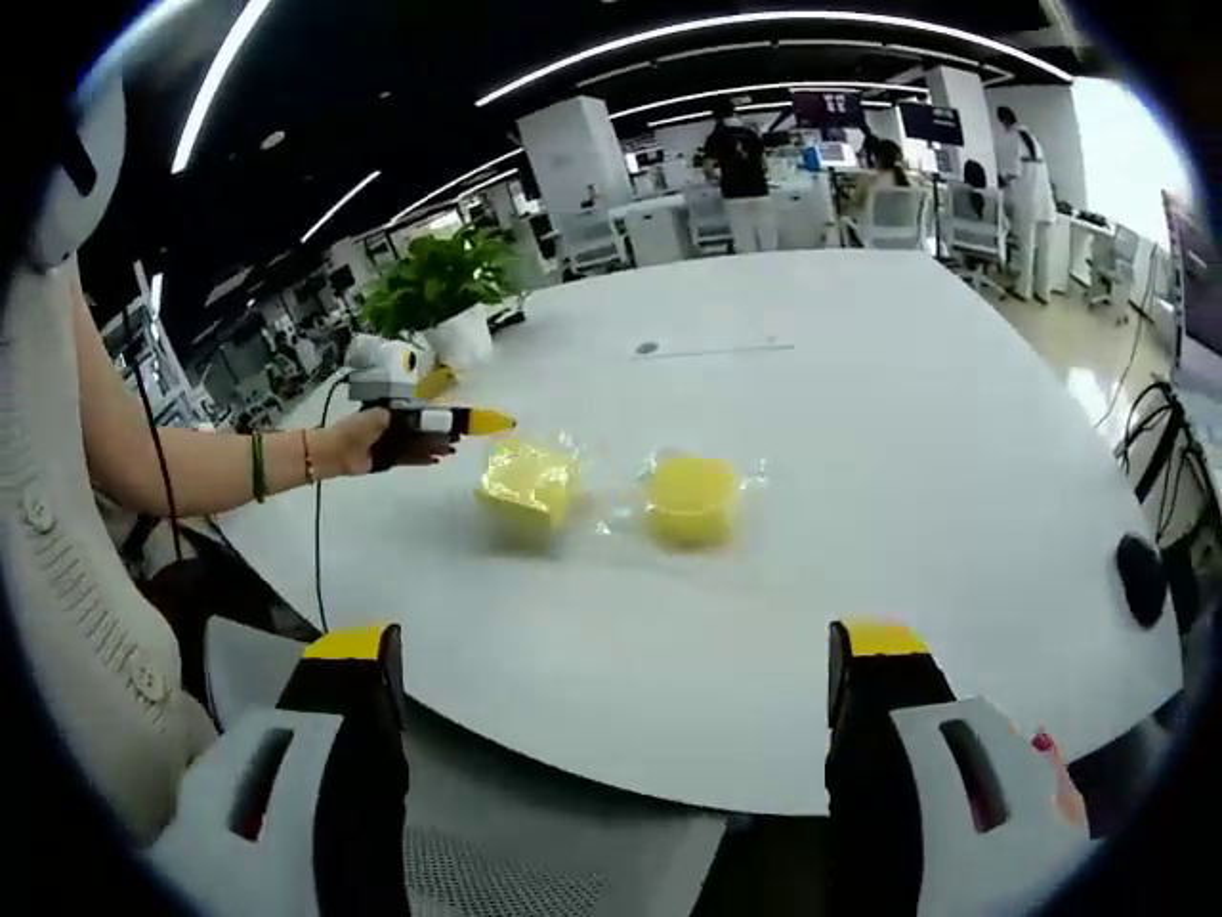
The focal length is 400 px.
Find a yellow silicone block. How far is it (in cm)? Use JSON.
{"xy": [690, 491], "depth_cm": 34.0}
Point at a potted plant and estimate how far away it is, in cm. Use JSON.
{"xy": [434, 295], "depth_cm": 68.1}
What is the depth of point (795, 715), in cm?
20.3
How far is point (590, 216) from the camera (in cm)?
317.2
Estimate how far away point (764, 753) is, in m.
0.190
